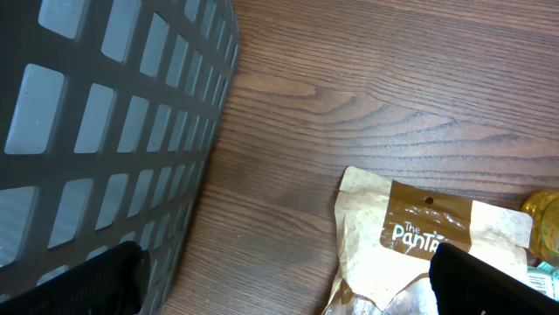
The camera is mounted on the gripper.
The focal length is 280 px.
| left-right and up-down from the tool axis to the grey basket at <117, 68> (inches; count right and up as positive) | [-3, 2] |
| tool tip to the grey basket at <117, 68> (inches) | 4 |
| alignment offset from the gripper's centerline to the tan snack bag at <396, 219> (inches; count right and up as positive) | [4, -3] |
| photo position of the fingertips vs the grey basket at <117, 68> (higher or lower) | lower |
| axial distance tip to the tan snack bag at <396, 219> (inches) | 5 |
